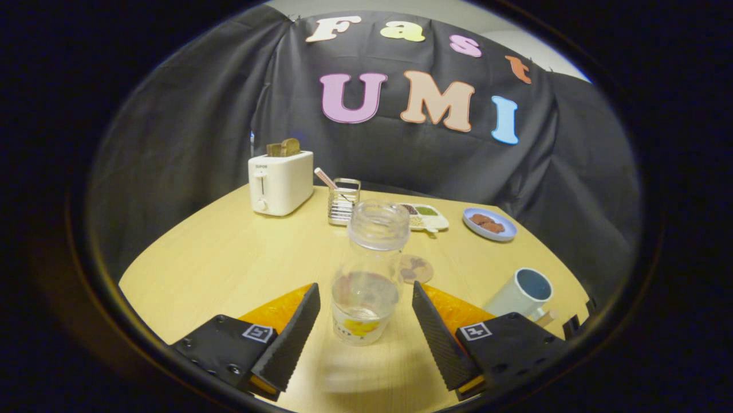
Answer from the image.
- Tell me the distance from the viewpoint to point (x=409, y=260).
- 34.5 cm.
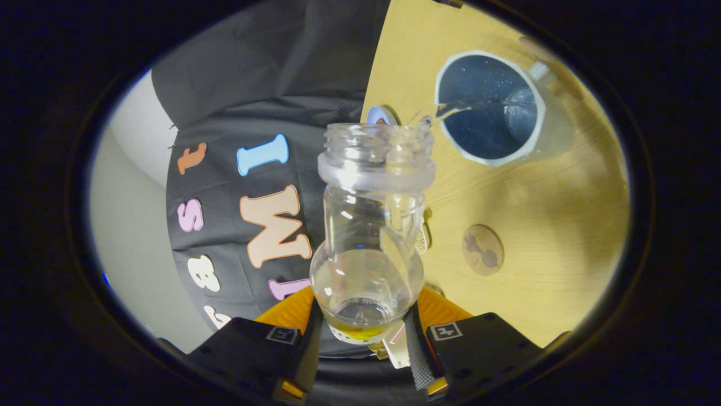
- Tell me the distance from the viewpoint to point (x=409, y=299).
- 9.0 cm.
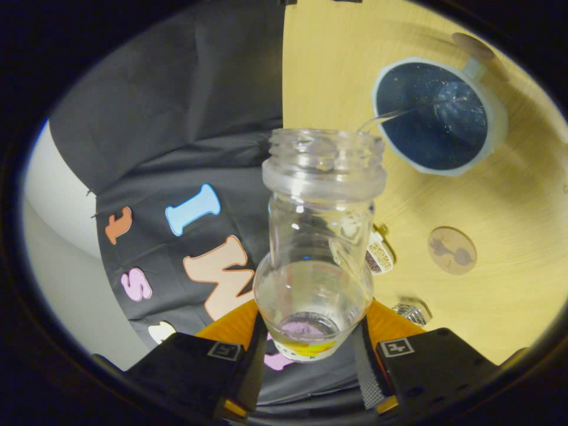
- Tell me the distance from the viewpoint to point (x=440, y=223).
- 20.3 cm.
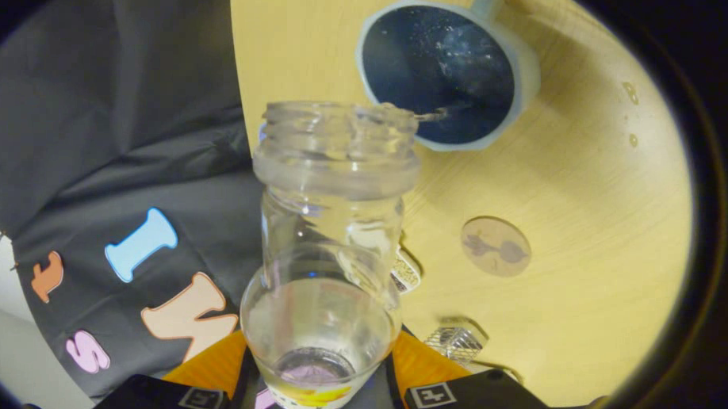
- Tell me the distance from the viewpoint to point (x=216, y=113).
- 85.2 cm.
